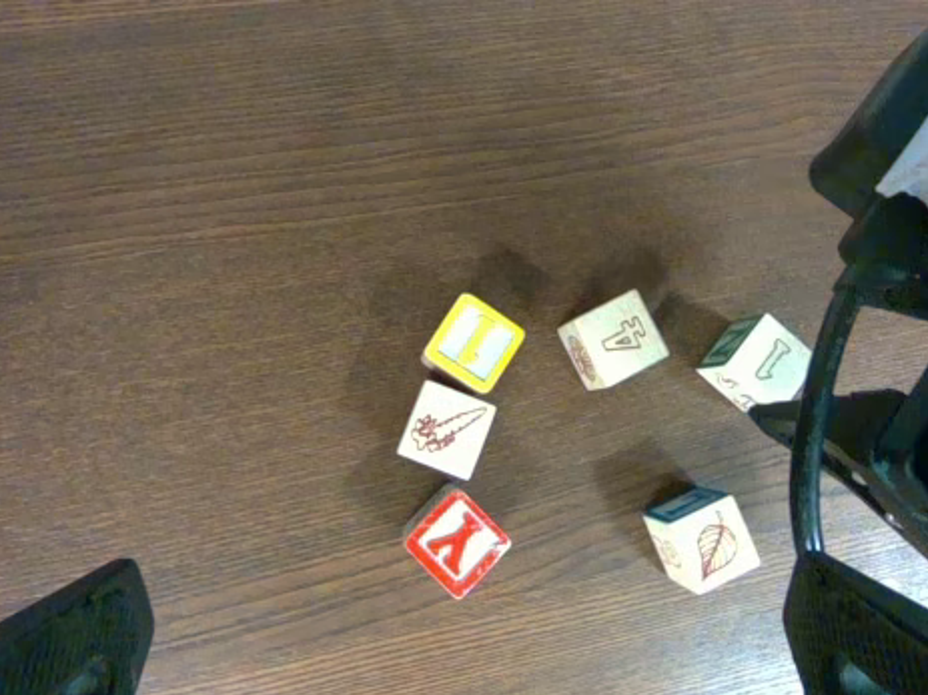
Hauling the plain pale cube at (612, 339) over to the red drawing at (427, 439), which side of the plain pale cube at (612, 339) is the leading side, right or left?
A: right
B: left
B
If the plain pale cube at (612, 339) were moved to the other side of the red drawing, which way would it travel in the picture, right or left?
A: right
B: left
B
